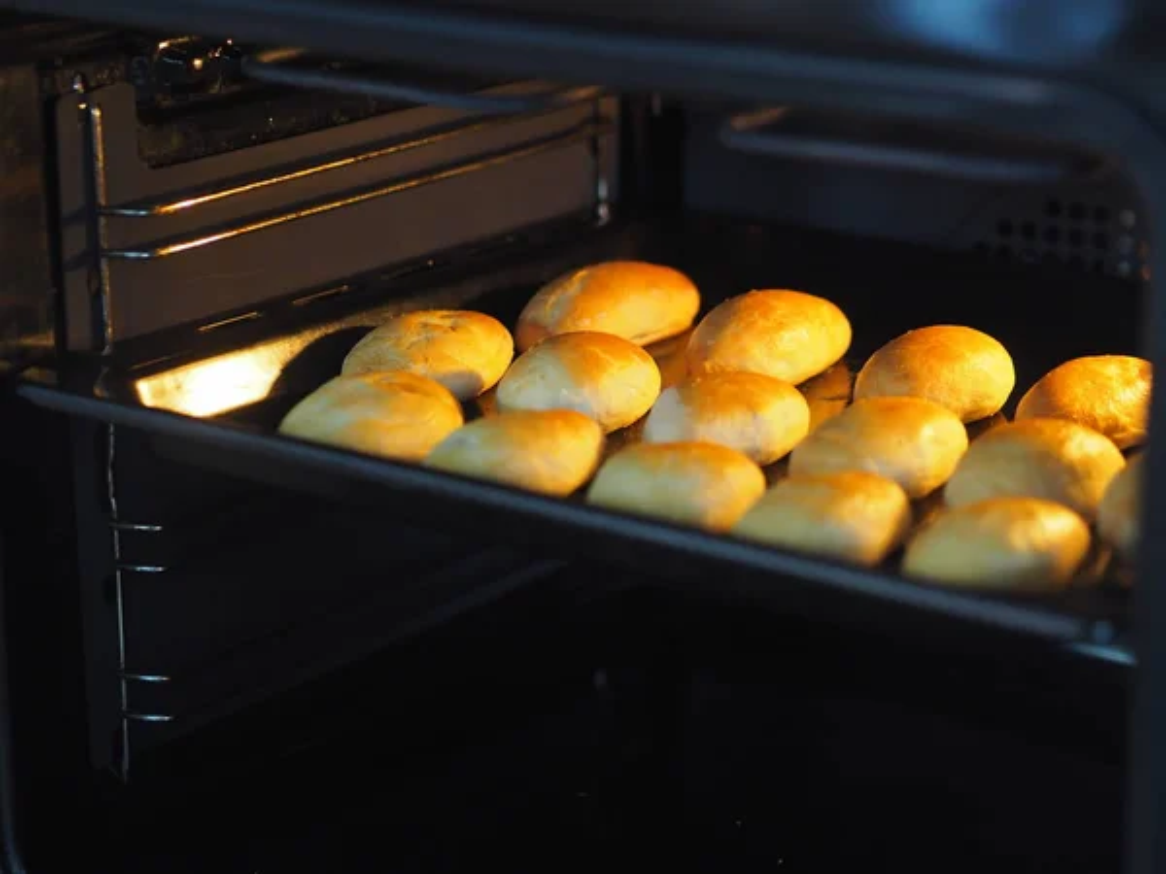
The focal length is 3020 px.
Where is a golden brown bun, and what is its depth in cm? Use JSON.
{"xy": [377, 414], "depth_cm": 137.9}
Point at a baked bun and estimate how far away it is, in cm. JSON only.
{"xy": [1001, 544], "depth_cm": 121.9}
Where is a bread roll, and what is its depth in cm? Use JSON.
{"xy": [887, 443], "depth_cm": 134.1}
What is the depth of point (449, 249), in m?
1.61
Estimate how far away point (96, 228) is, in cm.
140.5
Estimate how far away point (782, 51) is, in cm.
112.3
